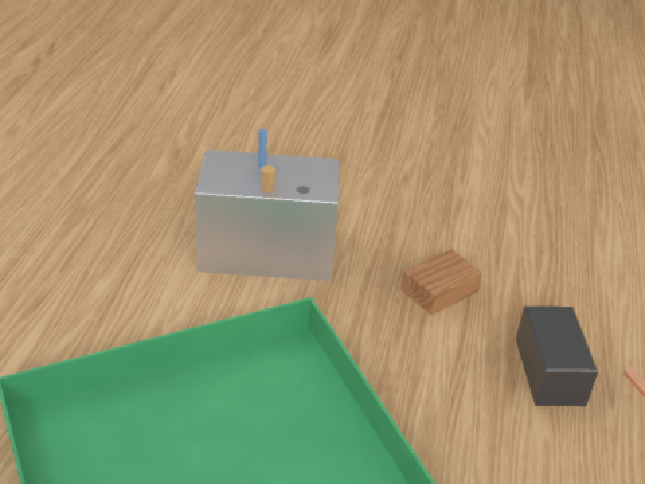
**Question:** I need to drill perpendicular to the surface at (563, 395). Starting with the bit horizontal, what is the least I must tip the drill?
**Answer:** 0°

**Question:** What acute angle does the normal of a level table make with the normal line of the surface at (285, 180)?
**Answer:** 0°

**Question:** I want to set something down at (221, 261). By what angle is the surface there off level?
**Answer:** 90°

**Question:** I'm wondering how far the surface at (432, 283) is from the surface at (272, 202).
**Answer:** 105 mm

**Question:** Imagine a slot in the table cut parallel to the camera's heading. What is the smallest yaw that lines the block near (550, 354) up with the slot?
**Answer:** 5°

